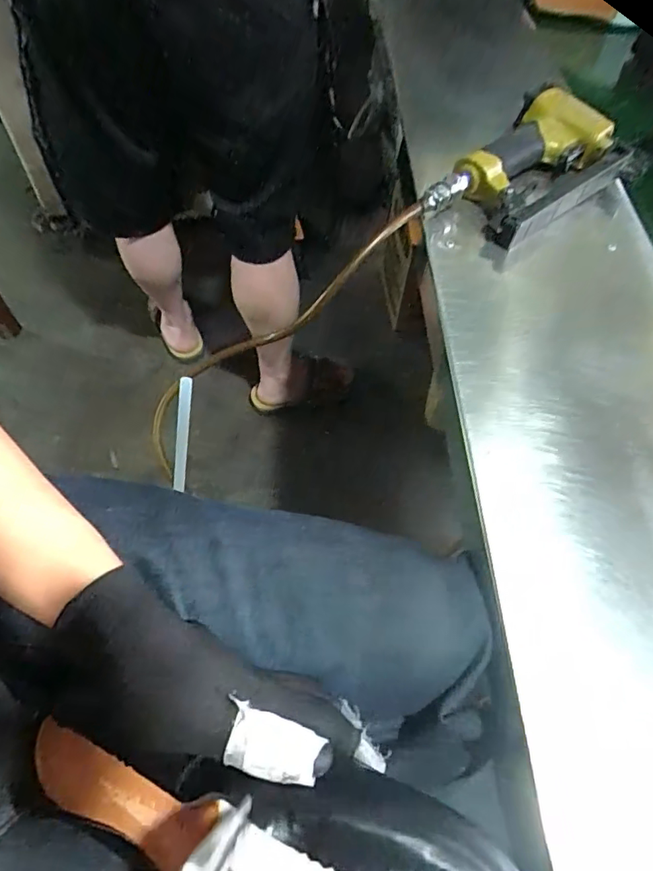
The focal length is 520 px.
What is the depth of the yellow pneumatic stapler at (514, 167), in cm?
53.2
